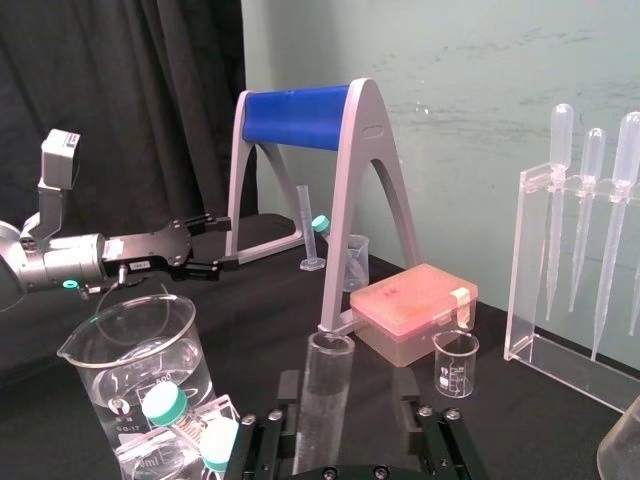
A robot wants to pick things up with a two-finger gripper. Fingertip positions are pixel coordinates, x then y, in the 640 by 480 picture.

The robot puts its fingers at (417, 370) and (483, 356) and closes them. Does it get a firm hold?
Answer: Yes

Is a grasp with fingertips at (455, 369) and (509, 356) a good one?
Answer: No

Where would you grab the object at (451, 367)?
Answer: [[421, 364], [490, 372]]

